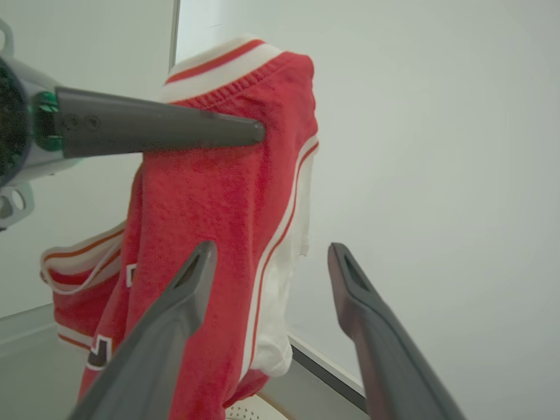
Can you tell how far the spot at pixel <534, 144> is from the camera?
16.9 inches

Which is closer to where the photo was taken from, the spot at pixel <34, 308> or the spot at pixel <119, 359>?
the spot at pixel <119, 359>

Tell me: the spot at pixel <466, 286> or the spot at pixel <294, 312>, which is nearer the camera?
the spot at pixel <466, 286>

How far is the spot at pixel <557, 400> from where the picture was taken?
16.7 inches

depth of the spot at pixel <318, 210>
27.5 inches

